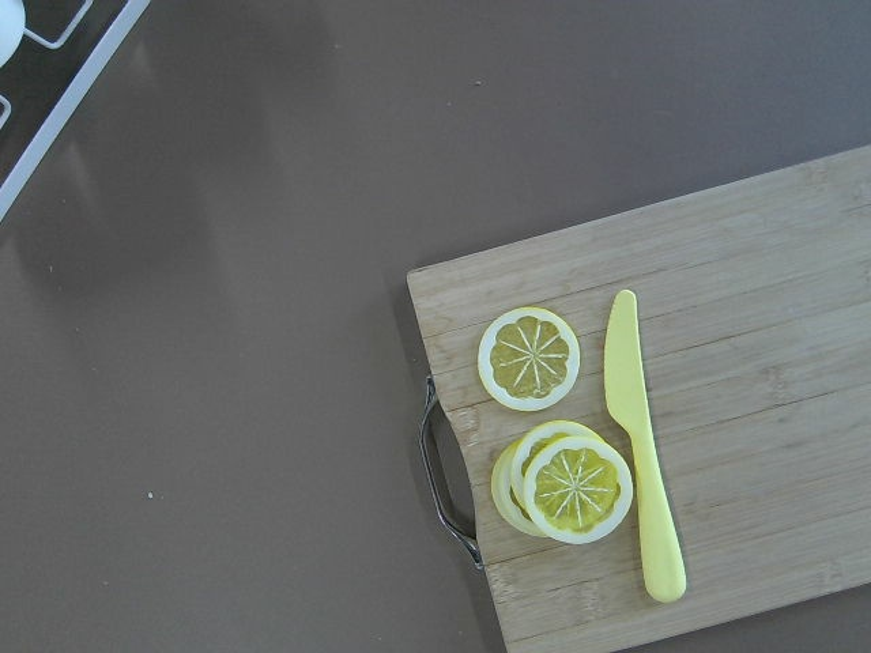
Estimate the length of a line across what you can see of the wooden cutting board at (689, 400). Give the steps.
Real size ≈ 23.6 cm
Opposite edges: (637, 209), (747, 613)
Size in pixels = √((747 - 637)² + (613 - 209)²) = 419 px
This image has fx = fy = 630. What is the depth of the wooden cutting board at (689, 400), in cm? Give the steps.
Distance from the camera = focal length × real size / size in pixels = 630 × 23.6 / 419 = 35.5 cm
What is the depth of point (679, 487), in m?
0.356
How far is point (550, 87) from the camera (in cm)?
38.6
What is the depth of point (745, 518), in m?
0.354
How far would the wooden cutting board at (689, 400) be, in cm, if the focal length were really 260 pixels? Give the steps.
Distance from the camera = focal length × real size / size in pixels = 260 × 23.6 / 419 = 14.6 cm
